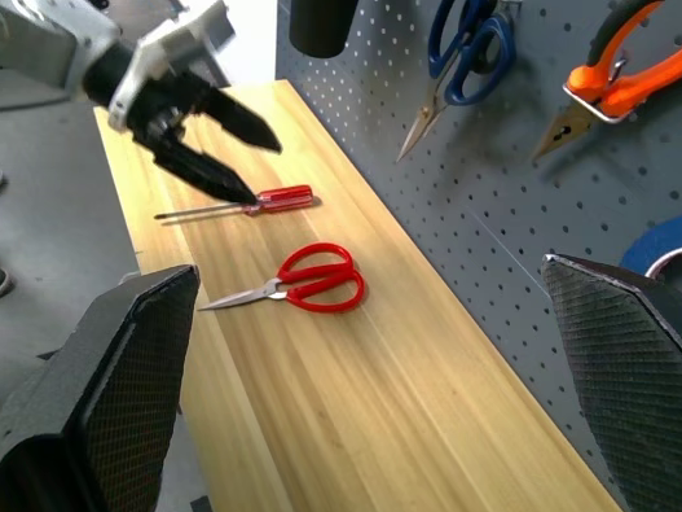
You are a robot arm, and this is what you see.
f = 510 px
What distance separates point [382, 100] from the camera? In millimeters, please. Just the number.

565

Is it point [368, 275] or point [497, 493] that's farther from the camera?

point [368, 275]

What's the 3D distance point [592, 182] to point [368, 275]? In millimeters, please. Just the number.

260

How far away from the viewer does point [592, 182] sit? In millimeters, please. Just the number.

343

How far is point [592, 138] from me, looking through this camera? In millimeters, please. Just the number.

331

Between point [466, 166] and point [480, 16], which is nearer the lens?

point [480, 16]

